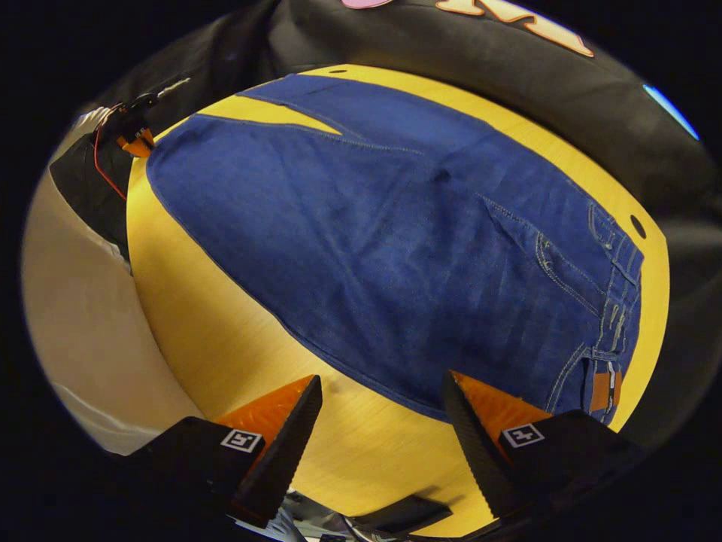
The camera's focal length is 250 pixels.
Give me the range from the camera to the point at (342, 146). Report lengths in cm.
25.9 cm
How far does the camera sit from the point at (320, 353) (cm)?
16.9 cm
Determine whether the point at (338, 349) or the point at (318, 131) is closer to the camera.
The point at (338, 349)
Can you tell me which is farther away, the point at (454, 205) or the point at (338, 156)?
The point at (338, 156)
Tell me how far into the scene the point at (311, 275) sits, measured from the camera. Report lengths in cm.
19.2 cm
